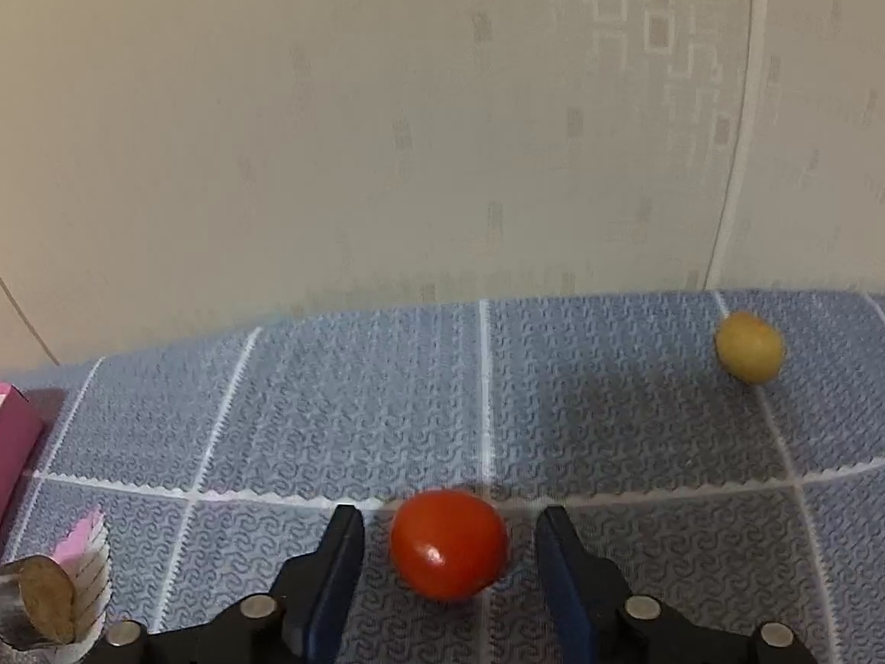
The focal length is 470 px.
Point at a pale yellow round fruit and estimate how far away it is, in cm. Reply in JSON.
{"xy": [749, 346], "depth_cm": 14.0}
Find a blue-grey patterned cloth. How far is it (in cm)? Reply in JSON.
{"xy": [736, 503], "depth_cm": 12.2}
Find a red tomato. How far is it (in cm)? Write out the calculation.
Position in the image: (449, 537)
Endpoints: (389, 545), (507, 545)
Span in pixels = 507 - 389 = 118 px
Actual span ≈ 2.8 cm
Depth = focal length × actual span / span in pixels = 470 × 2.8 / 118 = 11.2 cm
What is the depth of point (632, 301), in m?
0.18
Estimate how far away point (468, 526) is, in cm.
10.5
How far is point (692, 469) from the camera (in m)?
0.13
